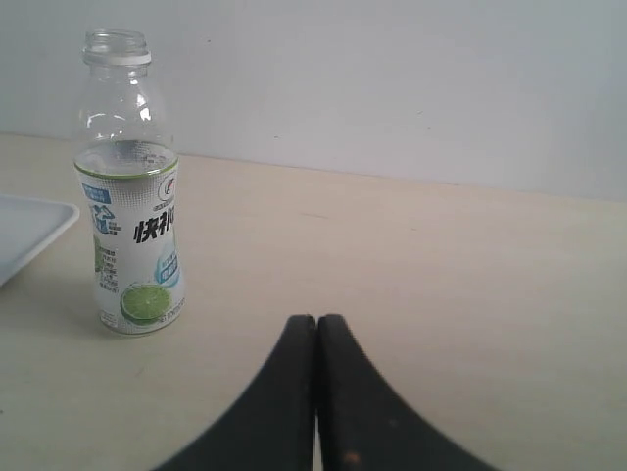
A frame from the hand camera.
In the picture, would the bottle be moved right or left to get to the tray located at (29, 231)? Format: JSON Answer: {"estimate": "left"}
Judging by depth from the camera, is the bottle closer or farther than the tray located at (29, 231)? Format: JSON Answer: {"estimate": "closer"}
